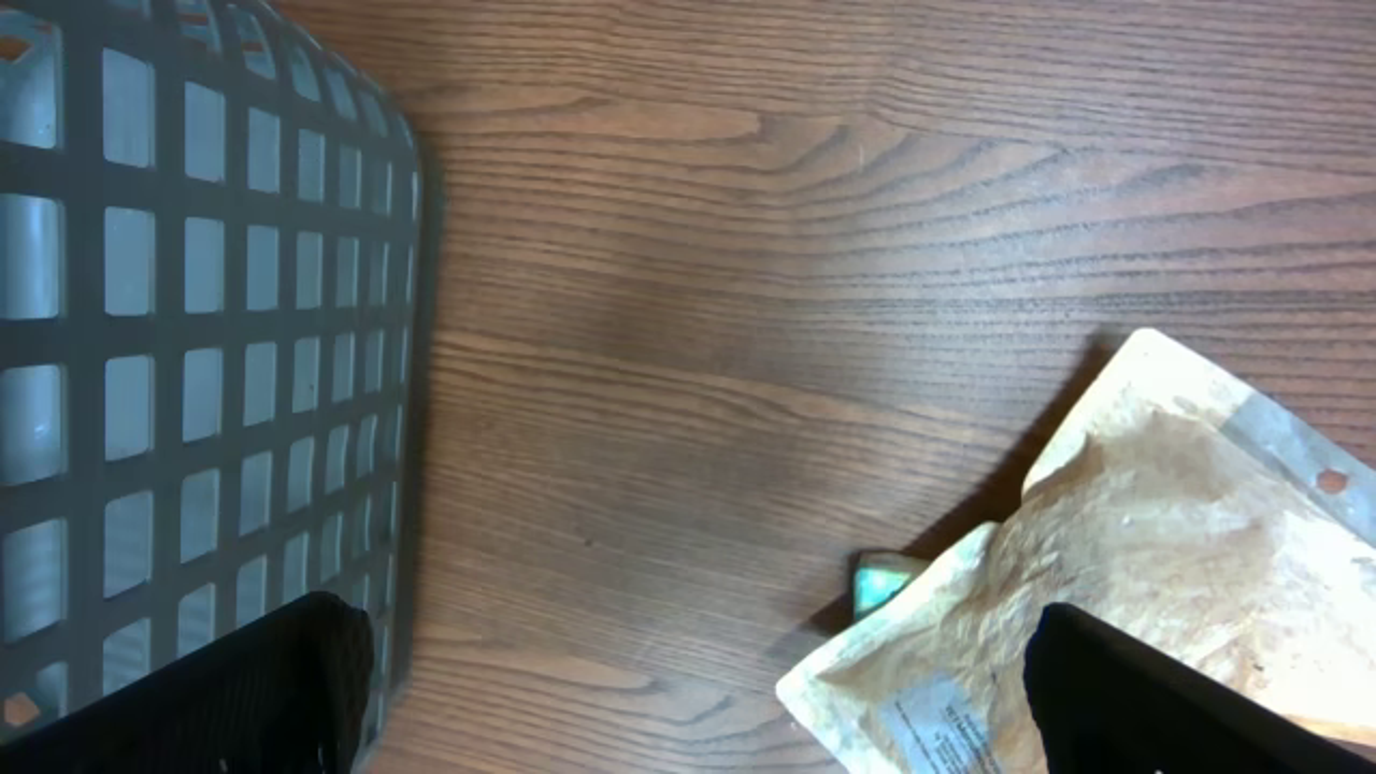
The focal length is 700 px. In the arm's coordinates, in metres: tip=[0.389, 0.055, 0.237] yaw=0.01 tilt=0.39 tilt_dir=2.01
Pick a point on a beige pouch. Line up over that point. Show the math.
Beige pouch: pixel (1192, 517)
Spot straight below the gripper: (775, 411)
Error right in the picture ≈ 0.147 m
Error up in the picture ≈ -0.022 m
Picture right, in the arm's axes = (cos(yaw), sin(yaw)) = (cos(0.01), sin(0.01)) = (1.000, 0.010)
Picture up, in the arm's axes = (-sin(yaw), cos(yaw)) = (-0.010, 1.000)
Move = error right · picture right + error up · picture up = 0.147 · (1.000, 0.010) + (-0.022) · (-0.010, 1.000) = (0.147, -0.021) m
Goal = tip + move = (0.389, 0.055) + (0.147, -0.021) = (0.536, 0.034) m
Distance to move = √(0.147² + (-0.021)²) = 0.148 m
Lined up before moving (within 0.02 m)? 0.148 ≥ 0.02, so no
